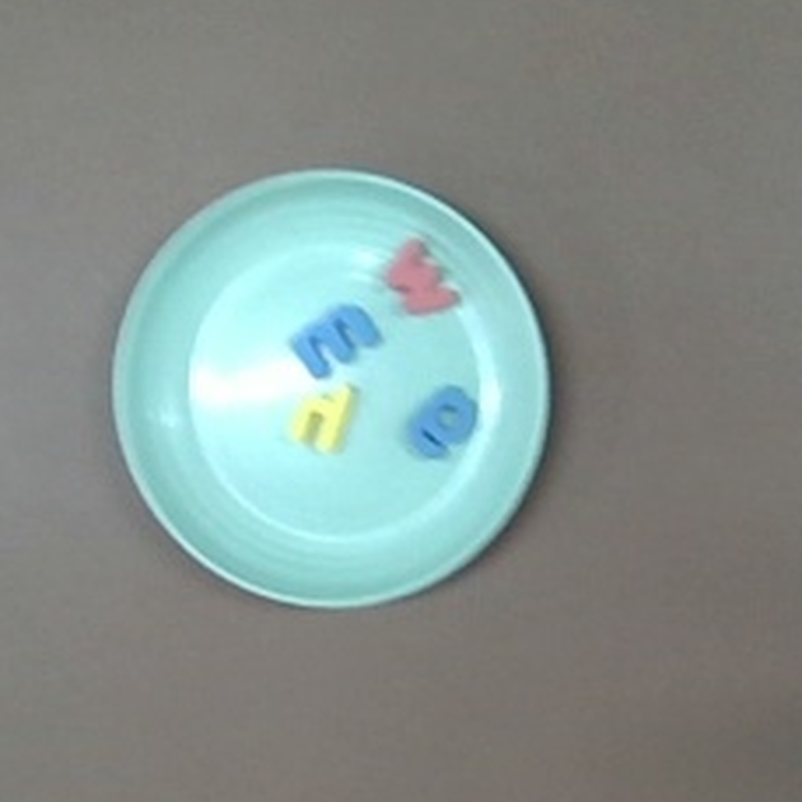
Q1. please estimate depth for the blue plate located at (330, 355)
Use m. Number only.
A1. 0.645

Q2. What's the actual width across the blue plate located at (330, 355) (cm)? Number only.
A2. 20.2

